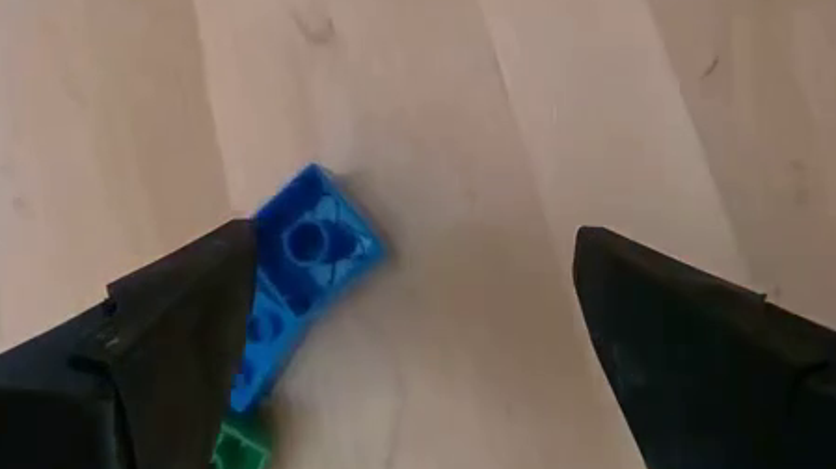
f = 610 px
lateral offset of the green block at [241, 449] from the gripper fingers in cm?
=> left 5
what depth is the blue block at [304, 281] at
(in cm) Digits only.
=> 17
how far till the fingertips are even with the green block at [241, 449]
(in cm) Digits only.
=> 3
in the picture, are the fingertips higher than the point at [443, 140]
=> no
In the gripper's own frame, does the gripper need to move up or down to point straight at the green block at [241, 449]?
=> down
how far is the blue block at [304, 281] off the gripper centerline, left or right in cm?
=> left 3
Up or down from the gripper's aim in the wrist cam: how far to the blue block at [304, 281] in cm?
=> down 4
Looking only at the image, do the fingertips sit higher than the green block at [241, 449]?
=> yes
